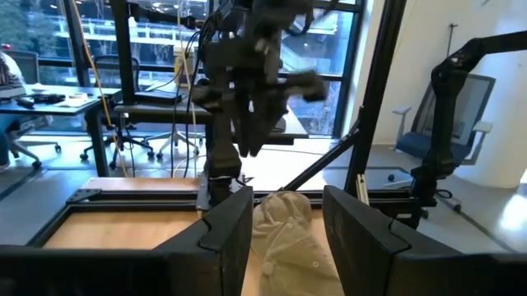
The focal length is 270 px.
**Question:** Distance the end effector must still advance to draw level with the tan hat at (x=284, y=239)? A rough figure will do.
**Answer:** approximately 9 in

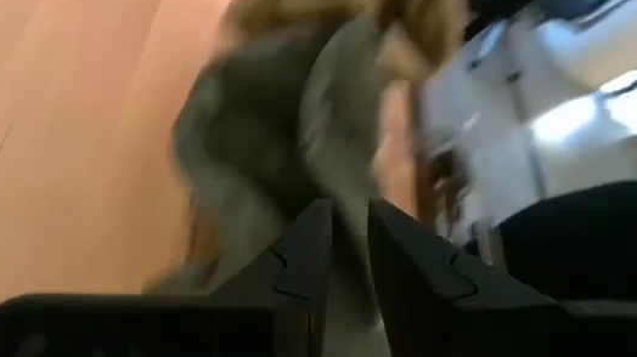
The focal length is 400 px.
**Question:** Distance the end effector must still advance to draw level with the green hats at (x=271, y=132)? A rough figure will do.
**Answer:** approximately 4 in

